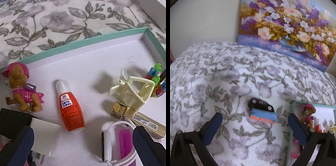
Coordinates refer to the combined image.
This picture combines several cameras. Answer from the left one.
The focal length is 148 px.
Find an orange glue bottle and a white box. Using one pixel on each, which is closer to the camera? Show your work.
Orange glue bottle: pixel (71, 111), depth ≈ 18.8 cm
White box: pixel (160, 7), depth ≈ 23.5 cm
Comparison: 18.8 < 23.5
Answer: orange glue bottle
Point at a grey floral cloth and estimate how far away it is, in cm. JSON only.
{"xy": [73, 14], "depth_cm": 28.9}
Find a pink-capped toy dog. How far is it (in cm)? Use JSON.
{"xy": [22, 87], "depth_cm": 20.0}
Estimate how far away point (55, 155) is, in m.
0.186
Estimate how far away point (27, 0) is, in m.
0.333
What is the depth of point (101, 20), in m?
0.278
